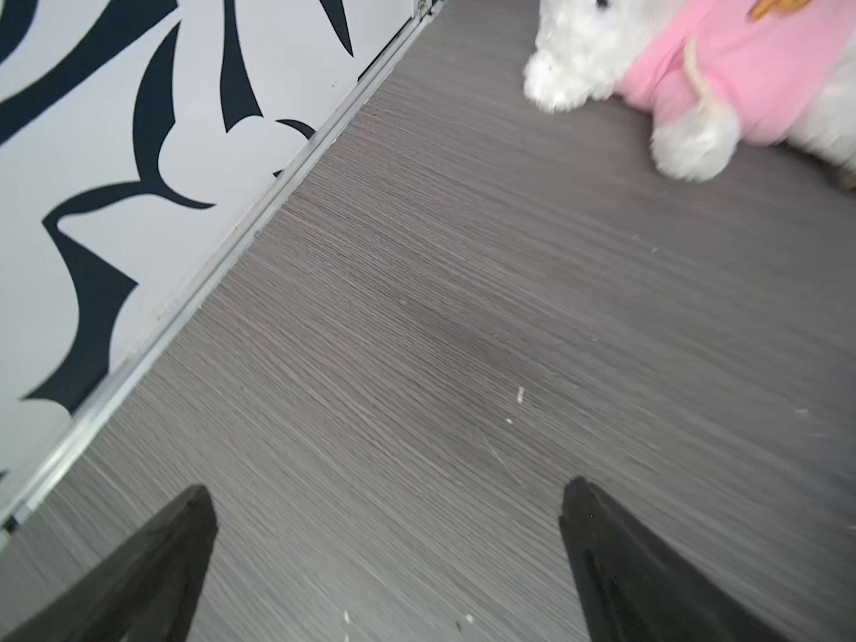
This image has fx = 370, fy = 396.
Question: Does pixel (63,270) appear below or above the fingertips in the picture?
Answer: above

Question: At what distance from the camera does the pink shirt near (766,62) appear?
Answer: 251 mm

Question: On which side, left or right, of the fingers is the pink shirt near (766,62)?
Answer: right

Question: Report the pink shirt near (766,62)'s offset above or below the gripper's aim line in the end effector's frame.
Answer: up by 107 mm

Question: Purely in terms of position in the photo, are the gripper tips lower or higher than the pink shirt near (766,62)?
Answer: lower

